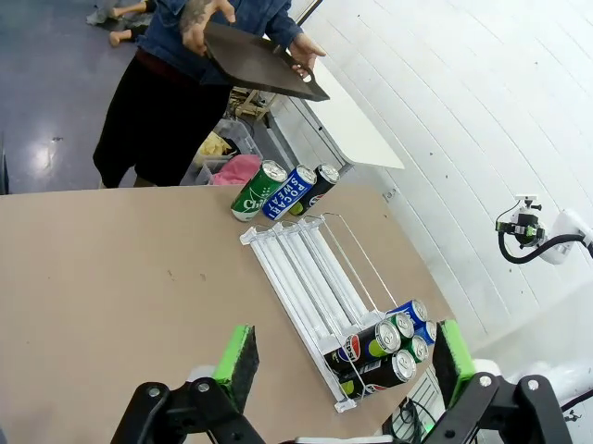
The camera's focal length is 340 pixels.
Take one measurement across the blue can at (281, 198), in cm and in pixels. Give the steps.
Physical span ≈ 13.9 cm
Endpoints: (265, 215), (311, 170)
Span in the image = √((311 - 265)² + (215 - 170)²) = 64 px
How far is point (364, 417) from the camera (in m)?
0.57
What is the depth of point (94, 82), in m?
1.79
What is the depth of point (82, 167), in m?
1.45
